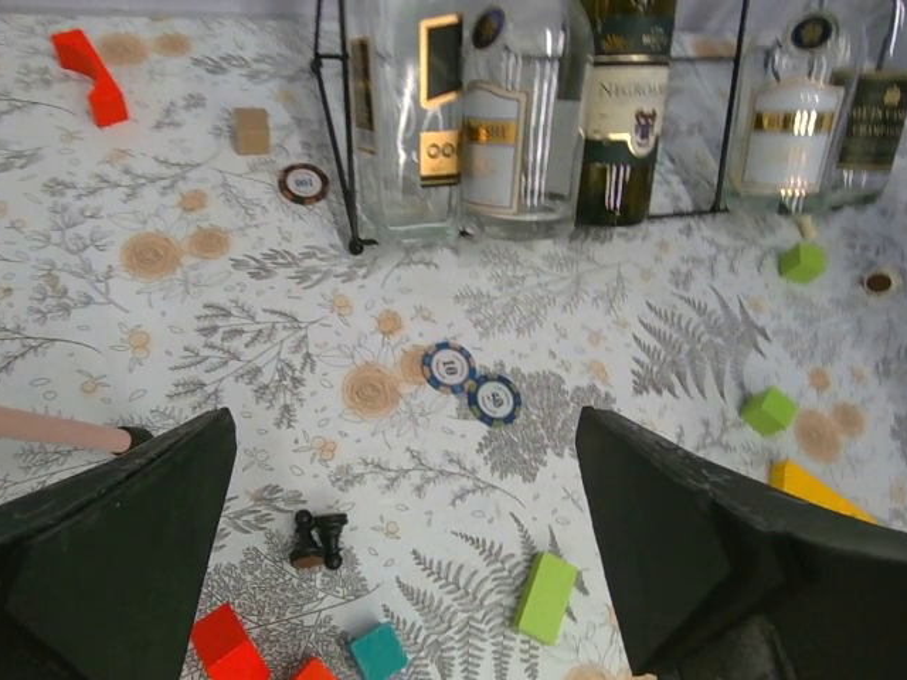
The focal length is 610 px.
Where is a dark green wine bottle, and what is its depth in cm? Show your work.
Location: (635, 95)
Edges: (586, 112), (663, 113)
Span in pixels = sqrt((663 - 586)^2 + (113 - 112)^2) = 77 px
True span ≈ 5.8 cm
Depth = focal length * true span / span in pixels = 610 * 5.8 / 77 = 45.9 cm
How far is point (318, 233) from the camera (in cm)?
46.8
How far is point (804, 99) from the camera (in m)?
0.473
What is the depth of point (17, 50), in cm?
47.7
